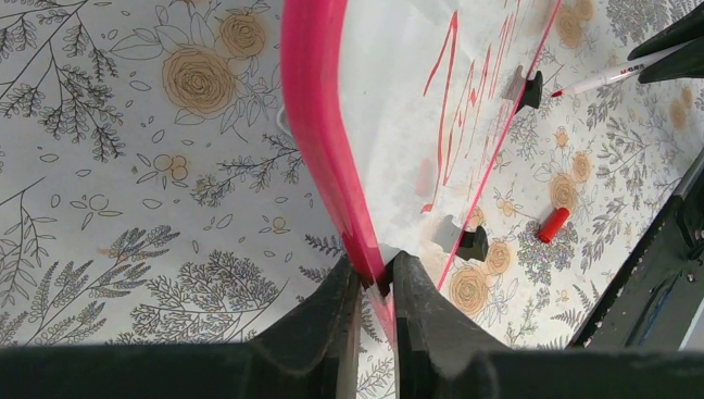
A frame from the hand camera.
Say which is more distant from the camera: the spot at column 588, row 228 or the spot at column 202, row 320. Answer: the spot at column 588, row 228
From where this photo was taken, how far away is the spot at column 45, row 11? Answer: about 24.0 cm
Compare the depth of the spot at column 155, row 349 and the spot at column 631, row 135; which is closer to the camera? Answer: the spot at column 155, row 349
